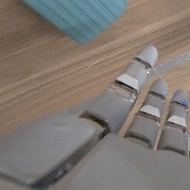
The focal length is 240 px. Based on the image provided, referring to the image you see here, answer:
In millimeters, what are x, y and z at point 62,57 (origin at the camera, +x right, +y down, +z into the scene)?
(-38, -47, 365)

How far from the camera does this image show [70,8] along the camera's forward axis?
26.0 centimetres

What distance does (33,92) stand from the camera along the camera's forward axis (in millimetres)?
404

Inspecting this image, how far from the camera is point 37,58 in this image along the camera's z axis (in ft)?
1.190

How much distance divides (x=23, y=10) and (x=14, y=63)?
0.242 feet

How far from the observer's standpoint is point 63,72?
384 millimetres

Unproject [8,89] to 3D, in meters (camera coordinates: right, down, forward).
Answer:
(-0.107, -0.007, 0.395)

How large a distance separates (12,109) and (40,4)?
204 mm

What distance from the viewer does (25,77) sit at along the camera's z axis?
0.383m

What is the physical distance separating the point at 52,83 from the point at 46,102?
40 mm

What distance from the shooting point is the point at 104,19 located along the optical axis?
0.890 feet

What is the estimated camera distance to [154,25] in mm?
338

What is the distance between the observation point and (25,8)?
314 millimetres

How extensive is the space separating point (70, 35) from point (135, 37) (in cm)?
10.6

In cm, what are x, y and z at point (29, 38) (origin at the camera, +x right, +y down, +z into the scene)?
(-7.1, -6.3, 34.0)

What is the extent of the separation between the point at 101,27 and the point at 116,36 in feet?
0.237

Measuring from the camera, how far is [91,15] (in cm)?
26.7
